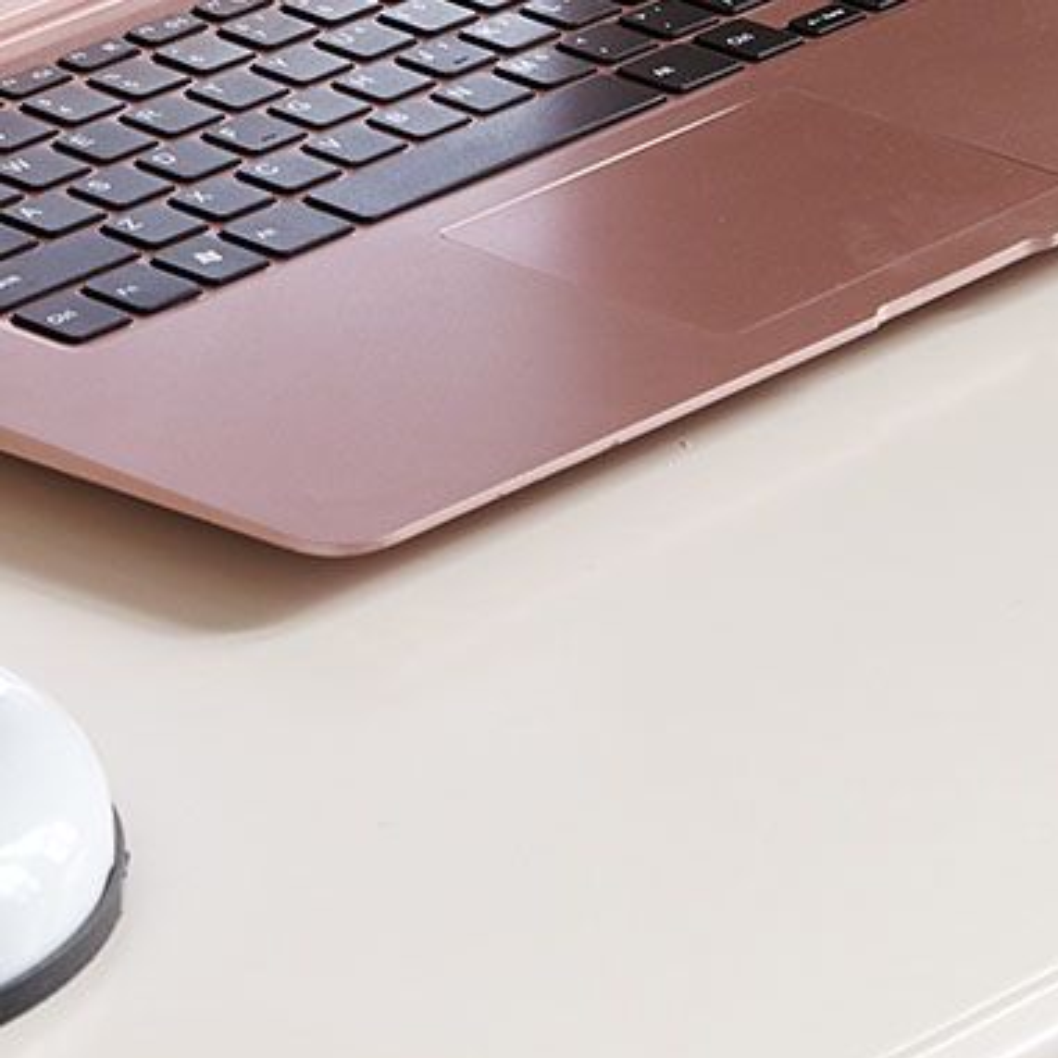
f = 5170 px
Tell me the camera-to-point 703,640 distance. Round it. 102 centimetres.
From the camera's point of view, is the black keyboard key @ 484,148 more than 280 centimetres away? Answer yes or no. No.
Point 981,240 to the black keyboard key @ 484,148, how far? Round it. 12 centimetres.
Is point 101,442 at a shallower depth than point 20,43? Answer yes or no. Yes.
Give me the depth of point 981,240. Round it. 112 centimetres.
